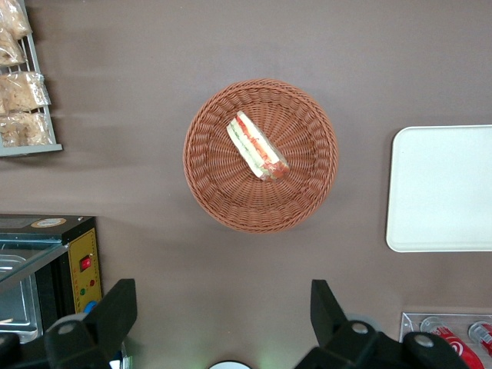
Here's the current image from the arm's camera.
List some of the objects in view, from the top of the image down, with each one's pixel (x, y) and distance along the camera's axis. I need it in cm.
gray wire rack: [27, 44]; 58.5 cm
bagged bread: [20, 91]; 56.6 cm
bagged bread: [24, 128]; 57.6 cm
wrapped sandwich: [263, 158]; 50.0 cm
brown wicker basket: [219, 179]; 62.4 cm
white rectangular tray: [440, 194]; 61.7 cm
black toaster oven: [50, 266]; 53.4 cm
red soda can: [435, 325]; 67.3 cm

